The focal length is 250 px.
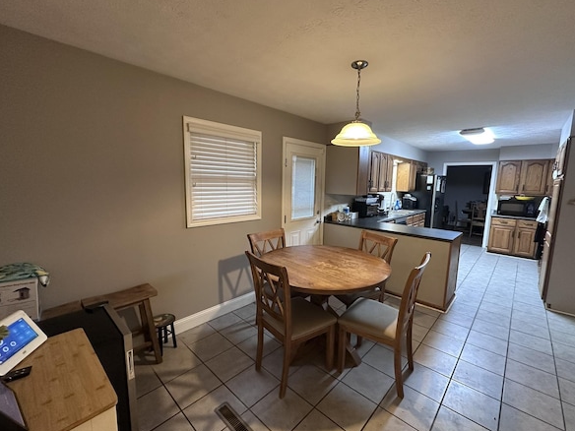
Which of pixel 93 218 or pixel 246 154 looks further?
pixel 246 154

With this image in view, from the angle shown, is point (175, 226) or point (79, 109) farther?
point (175, 226)

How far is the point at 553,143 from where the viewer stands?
15.1ft

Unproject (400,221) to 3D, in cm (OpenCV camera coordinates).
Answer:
(224, 12, 478)

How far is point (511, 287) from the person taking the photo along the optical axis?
3.56 metres

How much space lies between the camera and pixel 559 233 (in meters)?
2.83

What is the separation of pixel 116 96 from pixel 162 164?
0.59 metres

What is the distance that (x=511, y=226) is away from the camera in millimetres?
5014

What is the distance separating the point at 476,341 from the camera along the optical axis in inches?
92.1

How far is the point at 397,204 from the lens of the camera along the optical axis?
5.82 metres

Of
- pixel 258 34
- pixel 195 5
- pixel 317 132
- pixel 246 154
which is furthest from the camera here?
pixel 317 132

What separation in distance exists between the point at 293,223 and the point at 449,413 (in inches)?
100

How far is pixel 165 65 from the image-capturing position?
81.0 inches

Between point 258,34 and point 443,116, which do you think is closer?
point 258,34

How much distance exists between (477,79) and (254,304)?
129 inches

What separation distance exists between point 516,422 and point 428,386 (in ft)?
1.66

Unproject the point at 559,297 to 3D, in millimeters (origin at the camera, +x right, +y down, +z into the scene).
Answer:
(3323, 1000, 2864)

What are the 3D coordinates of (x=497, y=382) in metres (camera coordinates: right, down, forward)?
(1.65, 1.30, 1.86)

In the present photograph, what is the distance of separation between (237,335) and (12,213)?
76.9 inches

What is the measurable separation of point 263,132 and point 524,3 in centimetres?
237

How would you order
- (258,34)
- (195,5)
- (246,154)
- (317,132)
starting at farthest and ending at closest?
(317,132)
(246,154)
(258,34)
(195,5)

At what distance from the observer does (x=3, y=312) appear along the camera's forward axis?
1538mm

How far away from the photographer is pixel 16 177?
169cm
